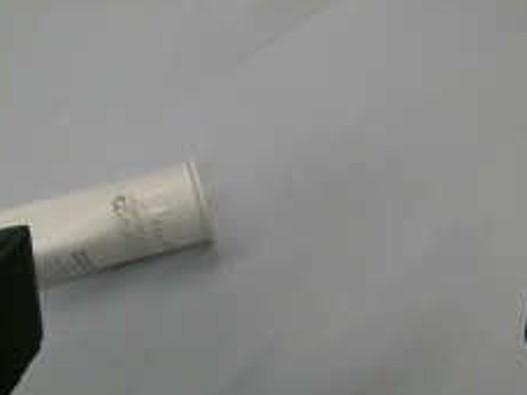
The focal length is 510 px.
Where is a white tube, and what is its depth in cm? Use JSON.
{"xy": [110, 224], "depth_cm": 14.0}
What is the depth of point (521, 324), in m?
0.144
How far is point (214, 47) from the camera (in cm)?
20.4
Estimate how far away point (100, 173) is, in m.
0.177
